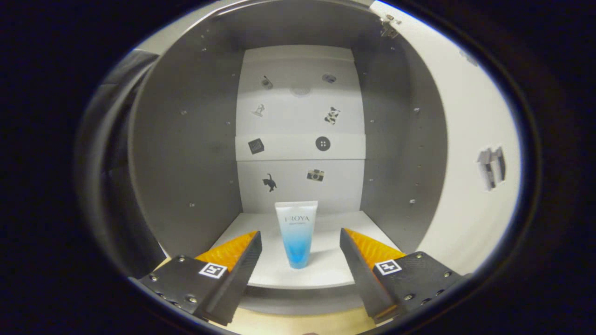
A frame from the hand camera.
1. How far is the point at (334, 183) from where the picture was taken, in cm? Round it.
Roughly 40 centimetres.
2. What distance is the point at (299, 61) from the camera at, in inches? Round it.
Roughly 13 inches.
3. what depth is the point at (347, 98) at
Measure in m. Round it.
Roughly 0.36 metres.
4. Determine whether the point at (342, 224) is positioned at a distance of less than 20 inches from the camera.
Yes.
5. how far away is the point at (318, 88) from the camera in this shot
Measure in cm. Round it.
Roughly 36 centimetres.
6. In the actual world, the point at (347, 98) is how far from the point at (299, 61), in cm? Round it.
Roughly 20 centimetres.
